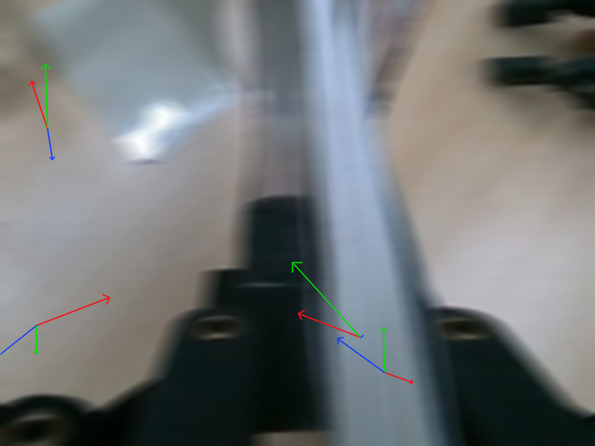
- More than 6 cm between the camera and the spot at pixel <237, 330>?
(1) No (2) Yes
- 2
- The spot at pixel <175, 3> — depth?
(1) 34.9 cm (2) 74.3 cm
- 1
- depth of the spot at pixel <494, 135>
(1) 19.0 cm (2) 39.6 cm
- 2
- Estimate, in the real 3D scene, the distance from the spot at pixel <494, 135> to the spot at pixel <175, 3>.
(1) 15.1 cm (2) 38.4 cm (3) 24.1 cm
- 3
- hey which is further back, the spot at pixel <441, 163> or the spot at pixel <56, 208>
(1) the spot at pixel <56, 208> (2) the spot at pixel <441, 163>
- 2
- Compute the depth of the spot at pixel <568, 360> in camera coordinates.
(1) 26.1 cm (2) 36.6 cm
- 2
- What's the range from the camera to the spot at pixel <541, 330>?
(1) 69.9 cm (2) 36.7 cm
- 2
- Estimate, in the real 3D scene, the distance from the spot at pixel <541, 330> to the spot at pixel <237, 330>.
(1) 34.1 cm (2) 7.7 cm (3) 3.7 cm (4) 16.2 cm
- 1
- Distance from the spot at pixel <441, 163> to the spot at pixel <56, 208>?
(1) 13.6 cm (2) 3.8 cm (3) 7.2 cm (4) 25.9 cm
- 4
